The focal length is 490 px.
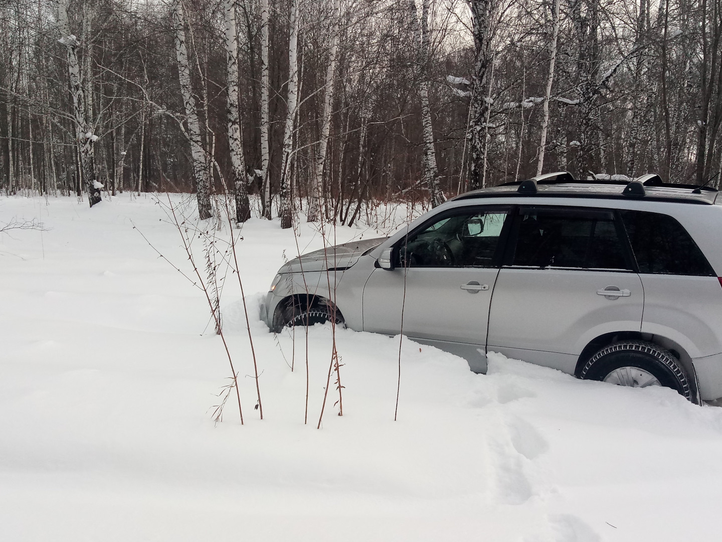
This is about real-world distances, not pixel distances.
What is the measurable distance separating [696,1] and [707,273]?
11969mm

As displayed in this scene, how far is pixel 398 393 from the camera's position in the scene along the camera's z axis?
10.9 ft

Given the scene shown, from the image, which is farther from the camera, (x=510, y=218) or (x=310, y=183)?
(x=310, y=183)

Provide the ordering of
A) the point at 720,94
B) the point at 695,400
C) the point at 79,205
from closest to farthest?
the point at 695,400
the point at 720,94
the point at 79,205

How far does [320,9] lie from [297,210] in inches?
216

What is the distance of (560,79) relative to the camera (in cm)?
1378

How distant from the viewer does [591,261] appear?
140 inches

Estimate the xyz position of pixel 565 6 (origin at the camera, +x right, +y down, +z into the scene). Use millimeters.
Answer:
(5037, -6499, 11829)

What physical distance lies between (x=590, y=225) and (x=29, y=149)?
35017 mm

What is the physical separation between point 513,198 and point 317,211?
10.2 m

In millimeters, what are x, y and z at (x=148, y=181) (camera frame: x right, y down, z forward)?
(-14488, -6146, 34396)

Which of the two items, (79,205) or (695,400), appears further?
(79,205)

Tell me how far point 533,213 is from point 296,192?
44.3 feet

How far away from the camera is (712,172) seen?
15381 mm

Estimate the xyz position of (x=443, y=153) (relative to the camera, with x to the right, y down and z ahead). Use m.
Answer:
(3.88, -5.50, 22.74)

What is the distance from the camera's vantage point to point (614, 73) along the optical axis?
1250 centimetres

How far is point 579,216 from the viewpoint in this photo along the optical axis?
3.63m

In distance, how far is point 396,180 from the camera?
19.3 metres

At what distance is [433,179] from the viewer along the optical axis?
13678 millimetres

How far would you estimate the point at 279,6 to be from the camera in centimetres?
1700

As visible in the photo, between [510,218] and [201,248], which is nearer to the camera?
[510,218]

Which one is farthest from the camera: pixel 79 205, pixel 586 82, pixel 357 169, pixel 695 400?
pixel 79 205

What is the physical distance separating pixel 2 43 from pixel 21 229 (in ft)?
59.6
